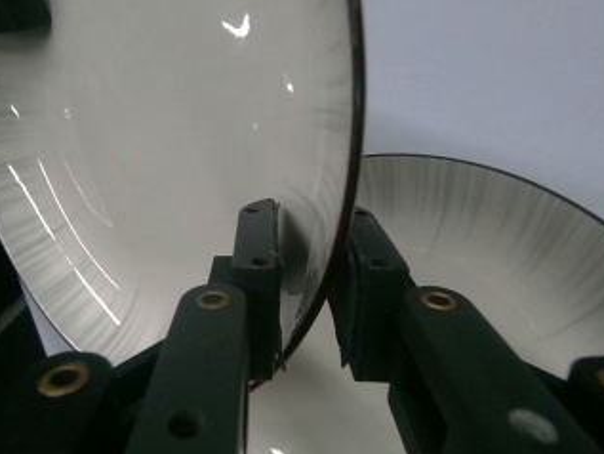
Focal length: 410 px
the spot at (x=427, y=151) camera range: 21 cm
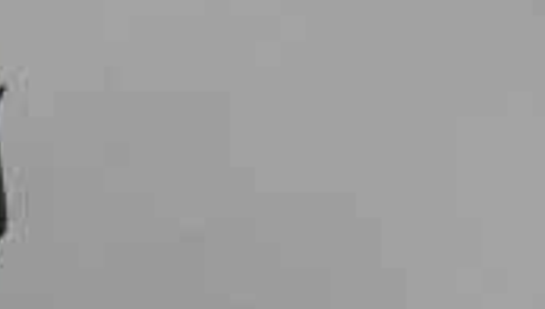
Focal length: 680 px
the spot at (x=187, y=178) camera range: 26 cm
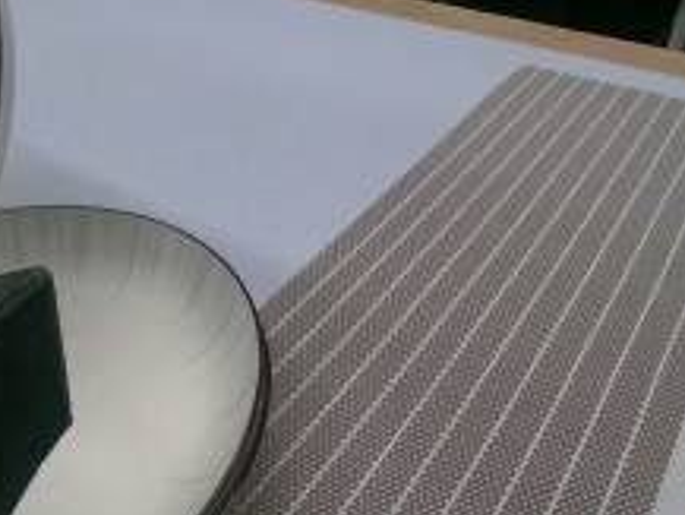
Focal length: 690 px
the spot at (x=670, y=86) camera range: 40 cm
